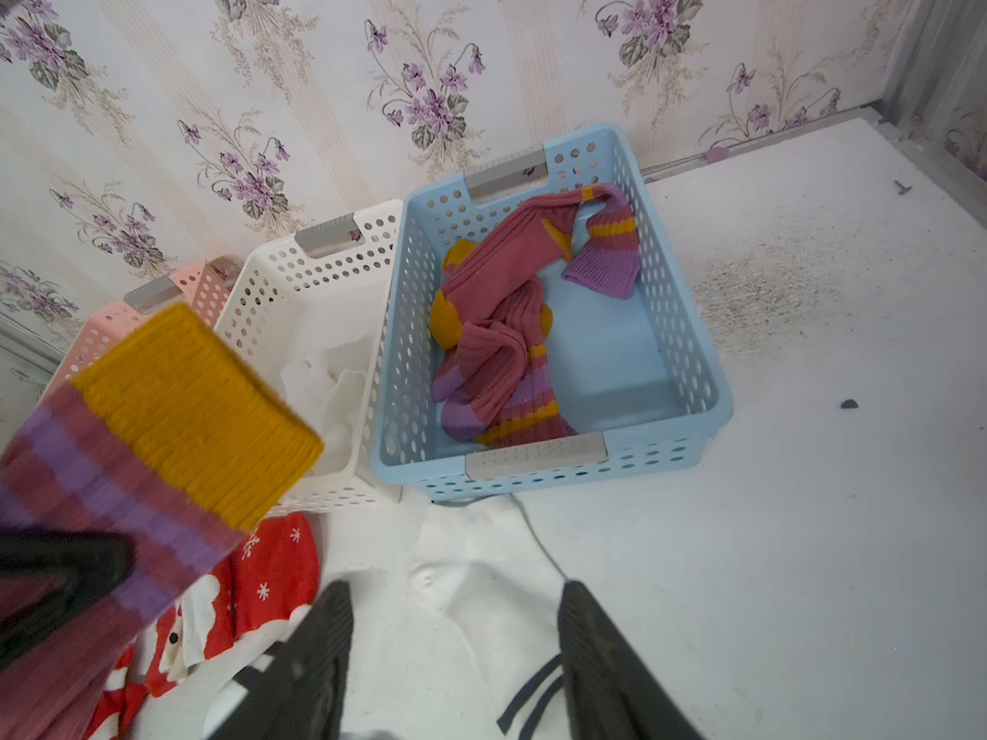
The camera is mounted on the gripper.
In this photo, the way the blue basket near column 643, row 396 must go, left or right, to reach the white sock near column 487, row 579 is left.
The way the white sock must go, vertically in the frame, to land at the blue basket near column 643, row 396 is up.
